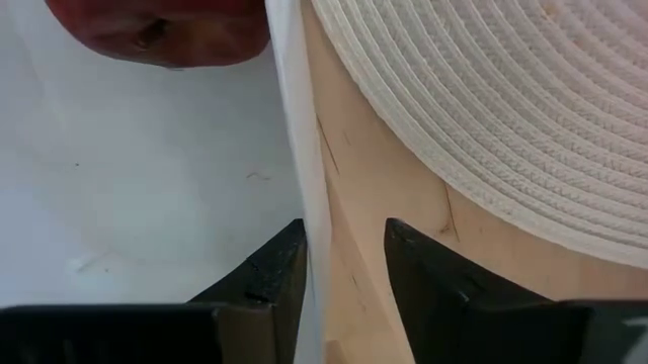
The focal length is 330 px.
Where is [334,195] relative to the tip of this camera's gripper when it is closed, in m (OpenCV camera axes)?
(-0.005, -0.013, 0.043)

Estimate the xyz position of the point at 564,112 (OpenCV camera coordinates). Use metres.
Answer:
(0.090, -0.027, 0.122)

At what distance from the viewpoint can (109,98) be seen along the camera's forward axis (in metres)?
0.145

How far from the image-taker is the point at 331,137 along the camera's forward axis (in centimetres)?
14.3

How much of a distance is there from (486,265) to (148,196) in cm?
16.5

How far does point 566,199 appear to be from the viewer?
132 millimetres

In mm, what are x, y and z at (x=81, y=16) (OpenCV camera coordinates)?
(-62, -43, 83)

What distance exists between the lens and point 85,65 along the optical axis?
14.1cm

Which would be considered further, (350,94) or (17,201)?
(17,201)

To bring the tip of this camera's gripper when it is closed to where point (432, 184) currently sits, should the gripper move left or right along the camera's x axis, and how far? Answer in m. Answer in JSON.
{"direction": "right", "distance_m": 0.037}

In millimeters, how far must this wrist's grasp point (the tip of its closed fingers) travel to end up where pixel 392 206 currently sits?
46

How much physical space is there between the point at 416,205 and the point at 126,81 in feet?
0.452

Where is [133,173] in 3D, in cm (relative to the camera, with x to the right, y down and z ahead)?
(-9.1, -0.5, 15.7)

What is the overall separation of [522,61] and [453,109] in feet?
0.094

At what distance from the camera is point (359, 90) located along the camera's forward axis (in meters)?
0.134

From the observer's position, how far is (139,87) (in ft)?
0.461

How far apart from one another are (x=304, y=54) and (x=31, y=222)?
171mm

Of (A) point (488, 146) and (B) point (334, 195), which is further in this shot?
(B) point (334, 195)

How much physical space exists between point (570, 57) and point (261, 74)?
114 mm

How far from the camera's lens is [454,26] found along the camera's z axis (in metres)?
0.119

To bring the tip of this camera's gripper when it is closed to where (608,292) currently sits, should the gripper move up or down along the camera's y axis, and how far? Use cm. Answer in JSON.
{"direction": "down", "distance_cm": 3.0}

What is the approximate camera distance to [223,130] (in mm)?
143

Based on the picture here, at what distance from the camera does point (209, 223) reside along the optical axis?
162 mm

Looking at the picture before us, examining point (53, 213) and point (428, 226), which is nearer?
point (428, 226)

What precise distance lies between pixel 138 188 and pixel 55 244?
2.55 inches
